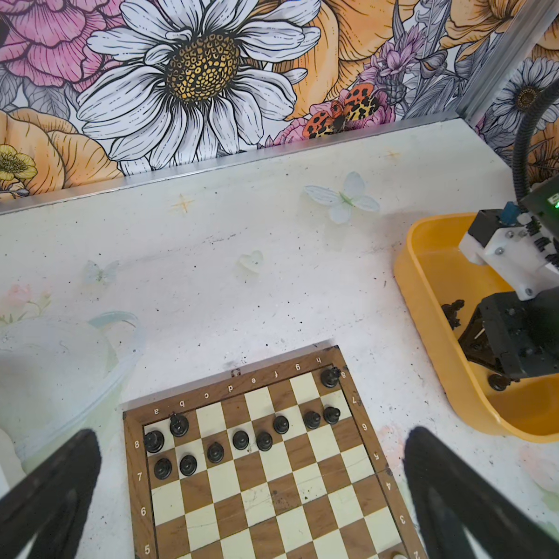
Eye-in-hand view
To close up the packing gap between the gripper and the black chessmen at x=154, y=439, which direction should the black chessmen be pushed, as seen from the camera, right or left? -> right
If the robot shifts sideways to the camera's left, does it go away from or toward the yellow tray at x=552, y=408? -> away from
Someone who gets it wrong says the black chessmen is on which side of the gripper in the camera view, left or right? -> right
